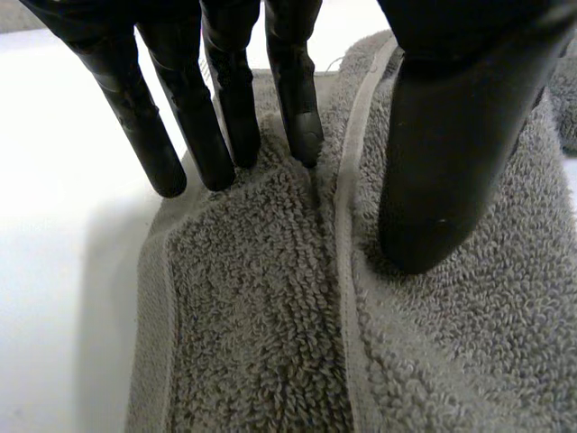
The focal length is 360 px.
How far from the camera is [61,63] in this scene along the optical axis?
1.342ft

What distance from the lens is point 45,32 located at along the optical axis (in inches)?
19.80

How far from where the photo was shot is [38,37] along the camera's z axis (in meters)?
0.494
